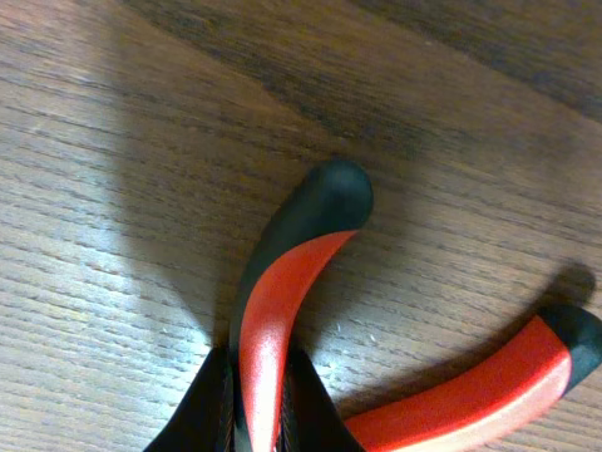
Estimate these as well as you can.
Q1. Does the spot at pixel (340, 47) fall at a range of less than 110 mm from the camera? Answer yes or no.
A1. Yes

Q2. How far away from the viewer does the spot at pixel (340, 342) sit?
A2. 95 mm

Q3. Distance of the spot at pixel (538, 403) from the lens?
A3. 92 mm

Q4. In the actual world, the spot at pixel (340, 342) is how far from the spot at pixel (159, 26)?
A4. 74 mm

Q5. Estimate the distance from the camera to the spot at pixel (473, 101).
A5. 74 mm

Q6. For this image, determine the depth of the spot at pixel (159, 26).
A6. 65 mm

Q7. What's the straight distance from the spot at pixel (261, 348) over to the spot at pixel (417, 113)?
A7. 54 mm

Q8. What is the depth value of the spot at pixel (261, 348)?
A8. 83 mm

